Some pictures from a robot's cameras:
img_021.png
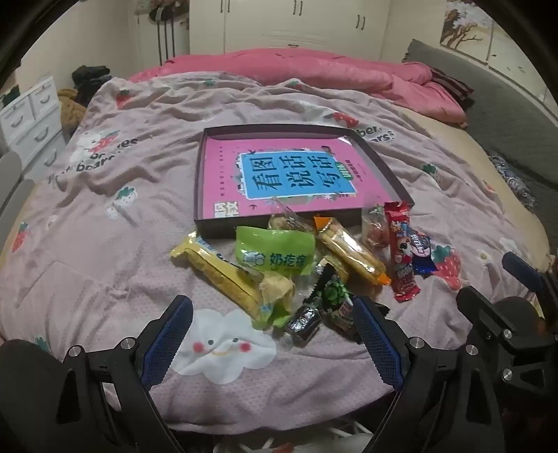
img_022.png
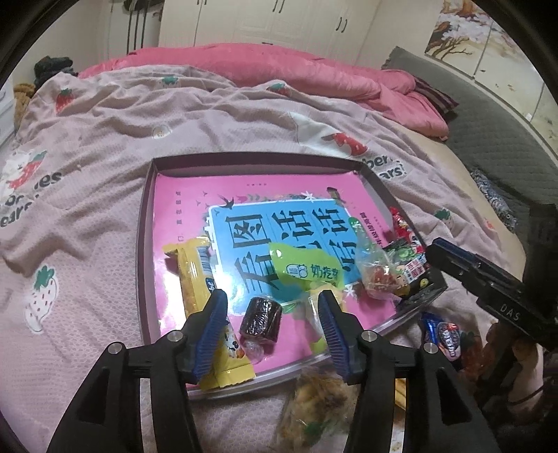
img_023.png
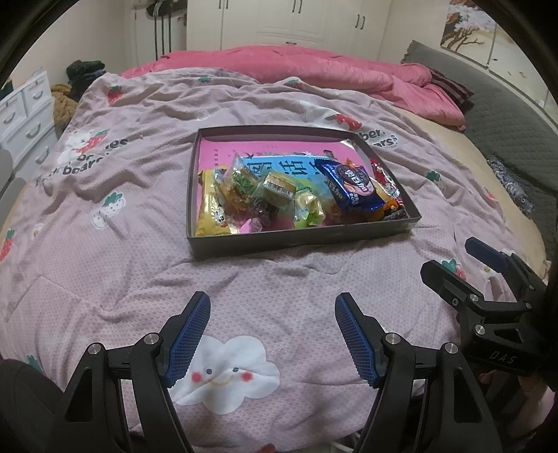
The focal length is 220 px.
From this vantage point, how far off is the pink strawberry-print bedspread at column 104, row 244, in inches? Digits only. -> 7.7
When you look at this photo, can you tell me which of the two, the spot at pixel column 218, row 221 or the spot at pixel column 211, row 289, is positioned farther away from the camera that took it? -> spot at pixel column 218, row 221
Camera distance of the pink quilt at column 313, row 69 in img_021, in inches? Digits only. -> 24.6
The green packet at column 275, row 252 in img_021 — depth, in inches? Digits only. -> 7.5
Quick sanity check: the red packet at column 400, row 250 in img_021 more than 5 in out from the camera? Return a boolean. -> True
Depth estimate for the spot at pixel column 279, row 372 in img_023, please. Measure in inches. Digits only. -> 6.3
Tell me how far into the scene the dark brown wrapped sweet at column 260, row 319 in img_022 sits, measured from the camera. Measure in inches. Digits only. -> 5.4
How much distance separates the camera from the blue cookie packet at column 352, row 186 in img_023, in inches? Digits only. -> 8.6
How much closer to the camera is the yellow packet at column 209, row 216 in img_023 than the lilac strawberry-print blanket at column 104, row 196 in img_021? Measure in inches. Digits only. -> 1.8
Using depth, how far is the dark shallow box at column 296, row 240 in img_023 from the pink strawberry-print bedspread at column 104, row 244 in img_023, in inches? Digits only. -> 8.9
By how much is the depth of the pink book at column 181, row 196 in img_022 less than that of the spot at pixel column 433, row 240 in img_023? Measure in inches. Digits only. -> 1.9
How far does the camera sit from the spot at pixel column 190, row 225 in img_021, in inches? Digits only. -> 9.5
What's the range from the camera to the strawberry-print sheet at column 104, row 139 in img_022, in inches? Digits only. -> 8.5
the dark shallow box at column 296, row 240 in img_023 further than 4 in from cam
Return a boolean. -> True
